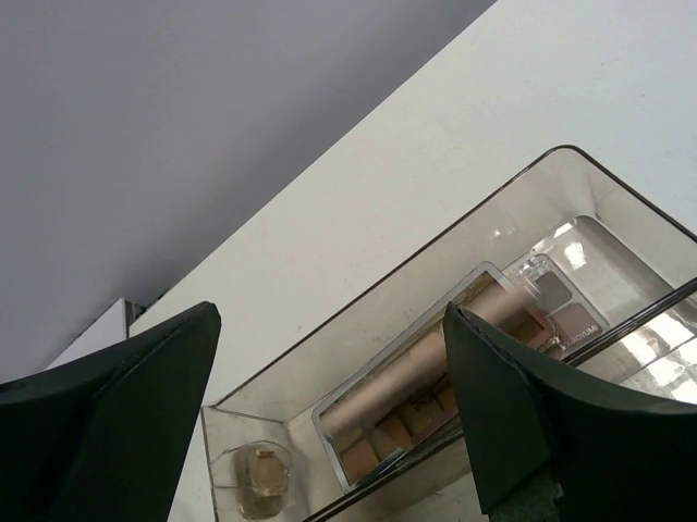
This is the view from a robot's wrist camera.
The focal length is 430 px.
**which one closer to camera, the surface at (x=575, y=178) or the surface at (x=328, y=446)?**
surface at (x=575, y=178)

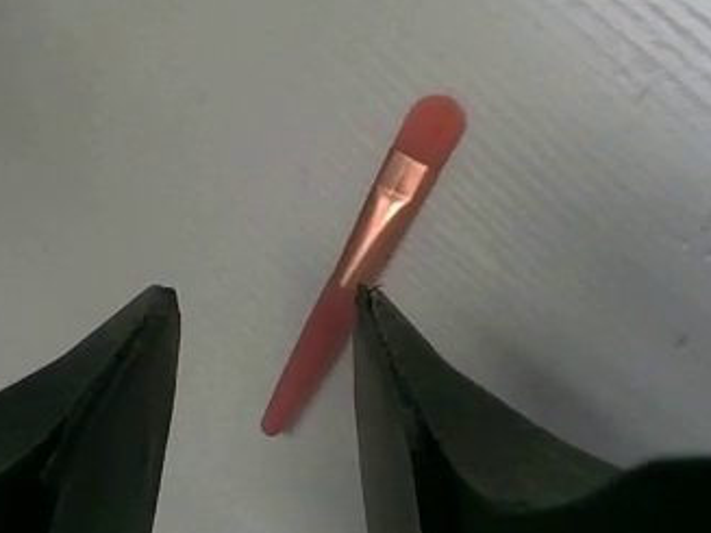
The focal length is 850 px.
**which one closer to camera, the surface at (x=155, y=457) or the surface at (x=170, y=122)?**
surface at (x=155, y=457)

